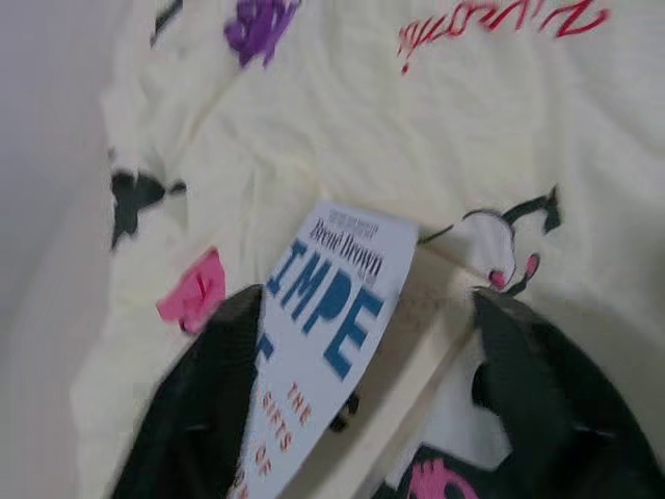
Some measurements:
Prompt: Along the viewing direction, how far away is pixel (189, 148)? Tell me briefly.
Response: About 422 millimeters.

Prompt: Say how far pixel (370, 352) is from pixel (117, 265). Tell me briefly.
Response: Close to 310 millimeters.

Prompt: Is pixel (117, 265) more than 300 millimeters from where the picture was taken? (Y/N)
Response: Y

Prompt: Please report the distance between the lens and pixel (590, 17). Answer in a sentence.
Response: Pixel (590, 17) sits about 170 millimeters away.

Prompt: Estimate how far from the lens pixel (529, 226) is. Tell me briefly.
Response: 154 millimeters or so.

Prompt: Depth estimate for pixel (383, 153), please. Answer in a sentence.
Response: It's 234 millimeters away.

